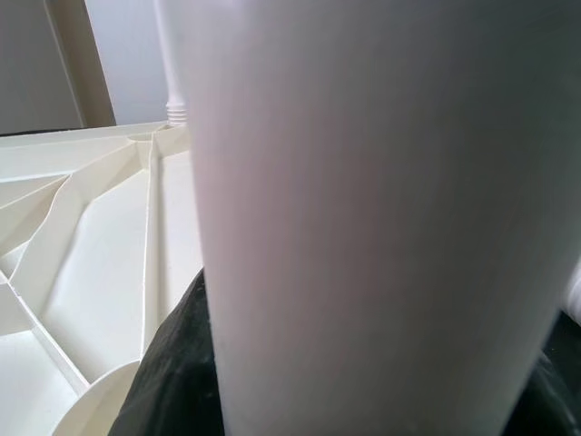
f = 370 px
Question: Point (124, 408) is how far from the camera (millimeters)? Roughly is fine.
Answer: 57mm

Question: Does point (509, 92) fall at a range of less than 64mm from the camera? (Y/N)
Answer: Y

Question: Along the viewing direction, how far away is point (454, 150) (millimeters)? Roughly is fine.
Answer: 45mm

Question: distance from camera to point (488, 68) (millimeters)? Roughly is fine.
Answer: 43mm

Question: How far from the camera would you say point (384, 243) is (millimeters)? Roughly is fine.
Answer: 50mm

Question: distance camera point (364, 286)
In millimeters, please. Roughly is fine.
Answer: 52mm

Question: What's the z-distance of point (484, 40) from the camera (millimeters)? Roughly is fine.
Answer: 42mm

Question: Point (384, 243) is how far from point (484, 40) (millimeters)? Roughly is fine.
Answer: 27mm

